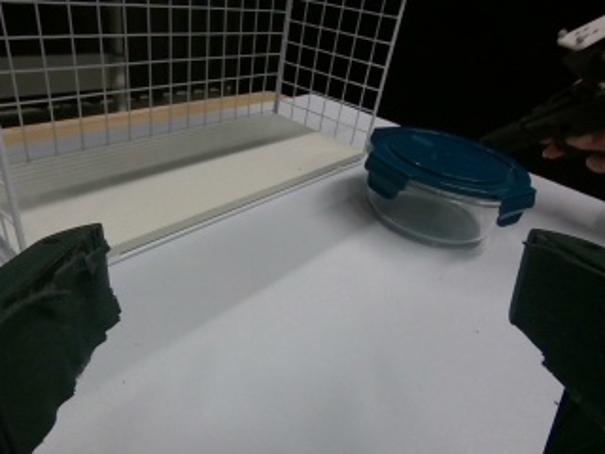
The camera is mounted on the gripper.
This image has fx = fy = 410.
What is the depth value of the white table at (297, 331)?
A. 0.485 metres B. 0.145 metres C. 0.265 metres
C
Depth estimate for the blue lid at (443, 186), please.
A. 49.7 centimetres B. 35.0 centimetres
B
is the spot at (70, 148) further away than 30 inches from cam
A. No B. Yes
A
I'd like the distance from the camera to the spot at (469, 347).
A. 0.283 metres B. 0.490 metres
A
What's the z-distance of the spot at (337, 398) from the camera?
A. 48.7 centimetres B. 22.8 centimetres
B
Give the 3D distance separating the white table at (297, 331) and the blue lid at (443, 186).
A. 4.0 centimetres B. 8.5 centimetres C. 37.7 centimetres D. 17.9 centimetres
D
